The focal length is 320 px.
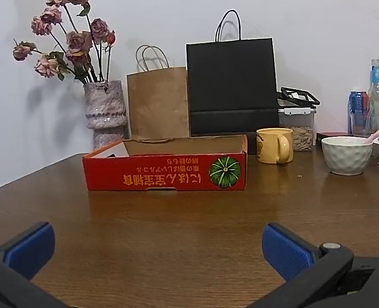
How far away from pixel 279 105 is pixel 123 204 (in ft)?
1.76

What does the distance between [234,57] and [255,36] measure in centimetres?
14.5

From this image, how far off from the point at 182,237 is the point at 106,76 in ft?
2.58

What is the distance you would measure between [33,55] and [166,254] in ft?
3.42

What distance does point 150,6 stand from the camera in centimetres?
97.4

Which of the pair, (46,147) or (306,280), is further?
(46,147)

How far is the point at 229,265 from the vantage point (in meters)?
0.34

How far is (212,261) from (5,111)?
3.835ft

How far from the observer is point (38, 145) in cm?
116.4

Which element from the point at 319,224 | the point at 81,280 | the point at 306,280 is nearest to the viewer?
the point at 306,280

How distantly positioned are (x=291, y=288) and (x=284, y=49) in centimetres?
96.8

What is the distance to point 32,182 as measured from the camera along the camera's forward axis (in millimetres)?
731

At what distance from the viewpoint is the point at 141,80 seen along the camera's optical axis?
99.0cm

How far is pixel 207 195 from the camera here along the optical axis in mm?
570

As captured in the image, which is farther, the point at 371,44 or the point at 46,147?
the point at 46,147

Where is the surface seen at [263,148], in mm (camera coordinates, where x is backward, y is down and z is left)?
(-774, -13, -183)

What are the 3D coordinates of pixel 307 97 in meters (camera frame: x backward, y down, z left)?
(-0.890, -0.164, -0.348)

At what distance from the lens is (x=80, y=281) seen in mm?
315

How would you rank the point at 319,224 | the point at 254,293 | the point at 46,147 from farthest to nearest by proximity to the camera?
the point at 46,147
the point at 319,224
the point at 254,293

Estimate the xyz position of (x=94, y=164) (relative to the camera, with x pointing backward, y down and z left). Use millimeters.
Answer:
(-623, 22, 189)

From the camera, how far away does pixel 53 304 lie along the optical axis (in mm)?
58

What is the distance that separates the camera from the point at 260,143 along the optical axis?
0.78m

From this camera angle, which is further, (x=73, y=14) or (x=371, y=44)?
(x=73, y=14)
